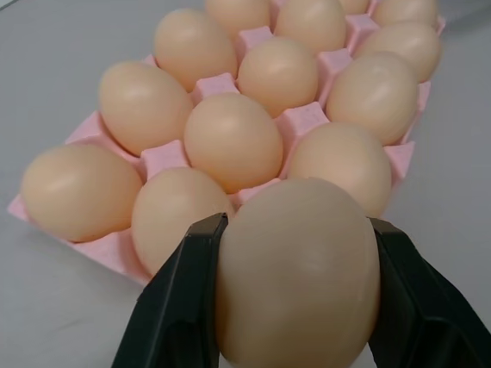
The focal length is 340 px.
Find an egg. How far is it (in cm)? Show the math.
Location: (79, 189)
Opposite edges: (65, 238), (93, 145)
Size in pixels = sqrt((93 - 65)^2 + (238 - 145)^2) = 97 px
Actual size ≈ 3.6 cm
Distance from the camera = focal length * actual size / size in pixels = 340 * 3.6 / 97 = 12.6 cm
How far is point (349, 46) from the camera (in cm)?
18.8
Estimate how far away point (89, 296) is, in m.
0.14
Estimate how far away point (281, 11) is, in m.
0.18
